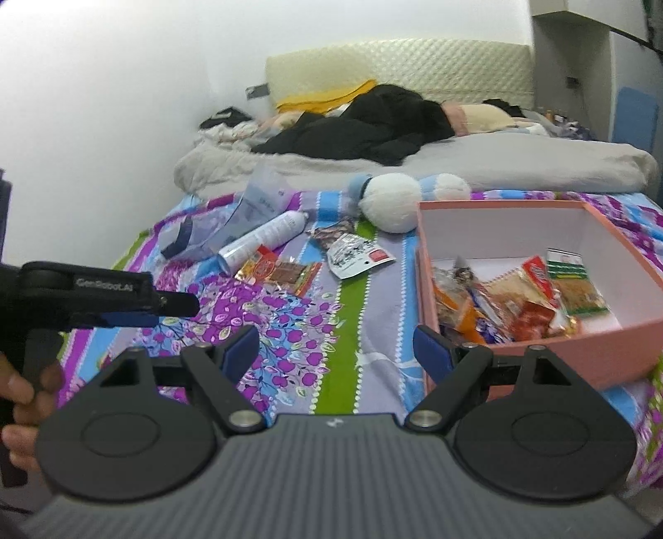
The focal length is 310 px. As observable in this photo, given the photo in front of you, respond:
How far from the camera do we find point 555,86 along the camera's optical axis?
1506 mm

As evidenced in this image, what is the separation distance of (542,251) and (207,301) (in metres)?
0.621

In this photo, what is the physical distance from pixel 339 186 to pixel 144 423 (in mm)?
737

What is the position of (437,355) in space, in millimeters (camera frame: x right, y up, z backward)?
(36, -35, -101)

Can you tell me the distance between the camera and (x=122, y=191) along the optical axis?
3.951 feet

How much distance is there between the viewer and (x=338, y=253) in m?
0.570

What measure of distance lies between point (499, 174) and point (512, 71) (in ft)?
5.002

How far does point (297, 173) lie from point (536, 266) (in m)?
0.645

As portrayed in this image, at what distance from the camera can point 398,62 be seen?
165.6 centimetres

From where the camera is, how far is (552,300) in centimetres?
39.3

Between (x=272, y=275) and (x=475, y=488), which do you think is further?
(x=272, y=275)

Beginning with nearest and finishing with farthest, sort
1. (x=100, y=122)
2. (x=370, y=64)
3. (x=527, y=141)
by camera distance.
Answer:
1. (x=527, y=141)
2. (x=100, y=122)
3. (x=370, y=64)

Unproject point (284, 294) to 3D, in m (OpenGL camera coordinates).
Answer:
(-0.091, -0.064, -0.524)

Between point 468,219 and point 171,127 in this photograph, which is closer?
point 468,219

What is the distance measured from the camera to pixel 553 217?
1.464ft

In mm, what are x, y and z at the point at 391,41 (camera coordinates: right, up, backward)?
(349, 1379, -1598)

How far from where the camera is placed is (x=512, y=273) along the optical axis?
441 mm

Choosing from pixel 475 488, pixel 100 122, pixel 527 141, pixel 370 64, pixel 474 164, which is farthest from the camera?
pixel 370 64

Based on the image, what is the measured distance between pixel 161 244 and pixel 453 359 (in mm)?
669

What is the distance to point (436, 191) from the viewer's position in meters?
0.578

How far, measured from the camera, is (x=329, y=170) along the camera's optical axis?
82.4 centimetres

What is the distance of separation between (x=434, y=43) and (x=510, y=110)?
75.7cm
